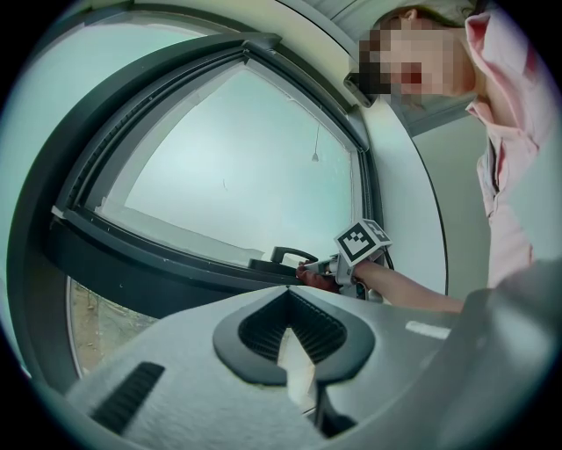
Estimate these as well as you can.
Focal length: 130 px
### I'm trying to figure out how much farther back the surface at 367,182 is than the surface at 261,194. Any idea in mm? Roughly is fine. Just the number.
262

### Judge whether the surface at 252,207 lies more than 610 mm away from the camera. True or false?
false

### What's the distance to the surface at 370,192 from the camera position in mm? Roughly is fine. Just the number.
572

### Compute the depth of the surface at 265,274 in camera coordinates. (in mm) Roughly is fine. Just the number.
244

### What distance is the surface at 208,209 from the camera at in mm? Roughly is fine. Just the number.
254

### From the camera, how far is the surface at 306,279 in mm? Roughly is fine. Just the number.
284

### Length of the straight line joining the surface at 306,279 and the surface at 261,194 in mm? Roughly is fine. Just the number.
231

